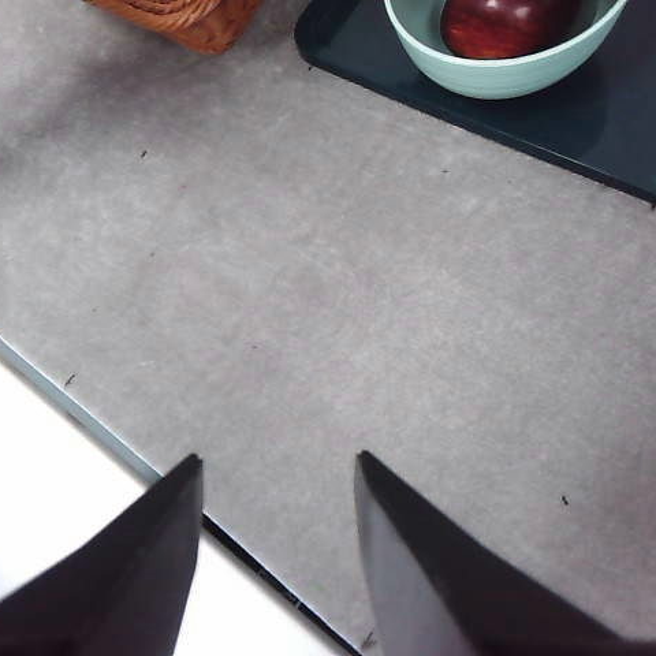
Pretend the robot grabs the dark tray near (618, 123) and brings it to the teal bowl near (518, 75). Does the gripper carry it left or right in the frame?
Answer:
Left
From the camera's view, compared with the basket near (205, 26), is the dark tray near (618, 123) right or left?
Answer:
Right
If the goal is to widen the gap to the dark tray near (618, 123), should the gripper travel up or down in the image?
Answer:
Down
